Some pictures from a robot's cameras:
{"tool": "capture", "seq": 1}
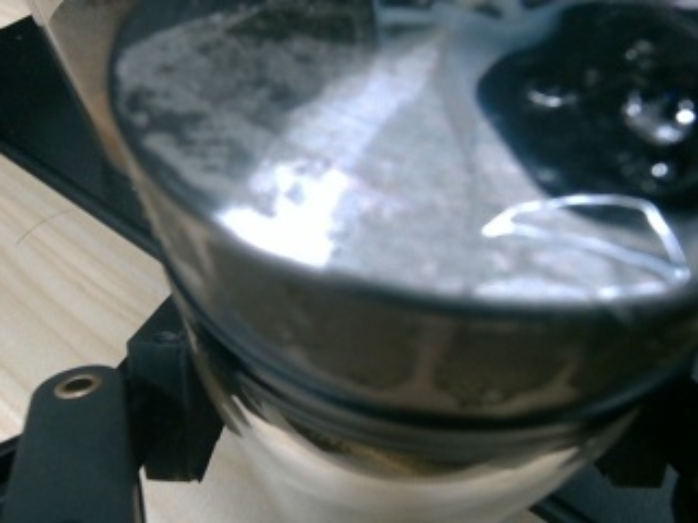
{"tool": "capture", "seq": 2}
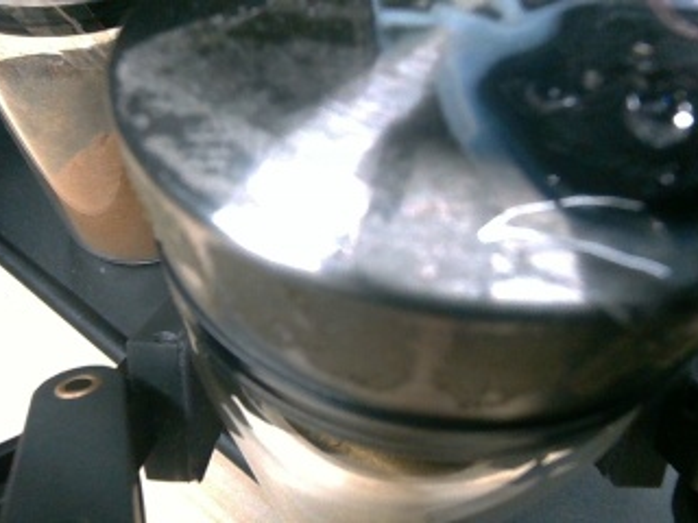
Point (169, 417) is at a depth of 0.072 meters.
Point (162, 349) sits 0.071 meters from the camera.
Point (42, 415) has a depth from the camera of 0.058 meters.
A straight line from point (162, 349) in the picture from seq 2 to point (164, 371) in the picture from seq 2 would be 0.003 meters long.
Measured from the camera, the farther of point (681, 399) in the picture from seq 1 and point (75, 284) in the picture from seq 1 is point (75, 284) in the picture from seq 1.
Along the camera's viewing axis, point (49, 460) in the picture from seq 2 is 0.051 meters out.
